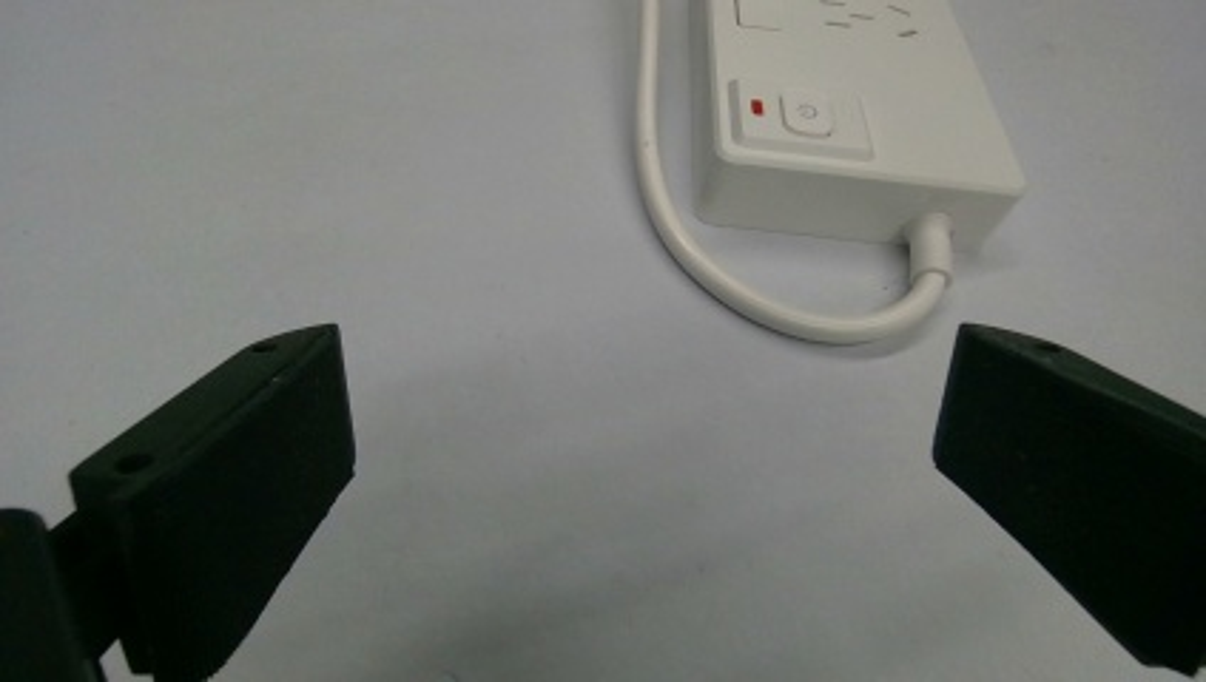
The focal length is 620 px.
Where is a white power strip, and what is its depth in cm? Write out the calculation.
Position in the image: (851, 146)
Edge pixels: (641, 171), (1019, 171)
Size in the image = 1019 - 641 = 378 px
Real size ≈ 10.4 cm
Distance = focal length · real size / size in the image = 620 · 10.4 / 378 = 17.1 cm
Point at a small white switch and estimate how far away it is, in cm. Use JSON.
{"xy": [806, 106], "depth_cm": 17.2}
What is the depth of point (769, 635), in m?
0.124
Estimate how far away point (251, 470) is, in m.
0.068
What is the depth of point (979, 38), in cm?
25.1
